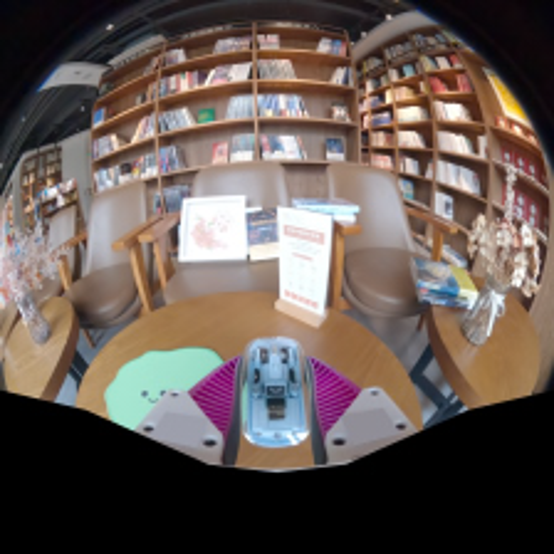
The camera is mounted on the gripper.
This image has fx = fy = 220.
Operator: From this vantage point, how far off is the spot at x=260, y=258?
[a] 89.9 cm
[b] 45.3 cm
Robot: a
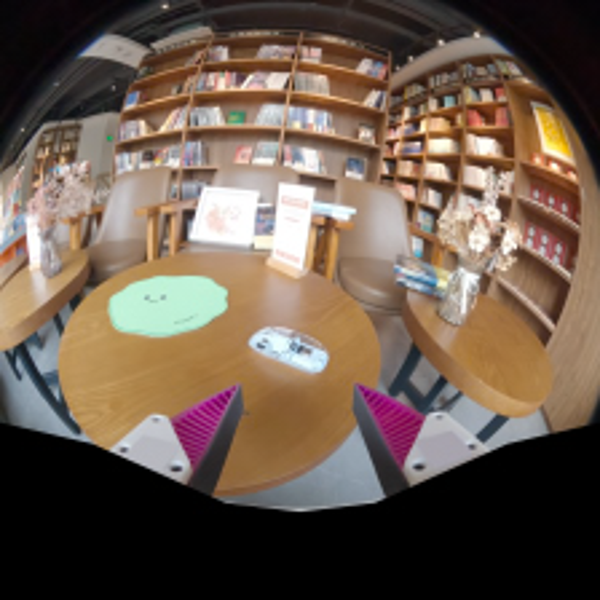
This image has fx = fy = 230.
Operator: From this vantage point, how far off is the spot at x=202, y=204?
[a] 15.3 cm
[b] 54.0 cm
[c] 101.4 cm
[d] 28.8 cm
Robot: c
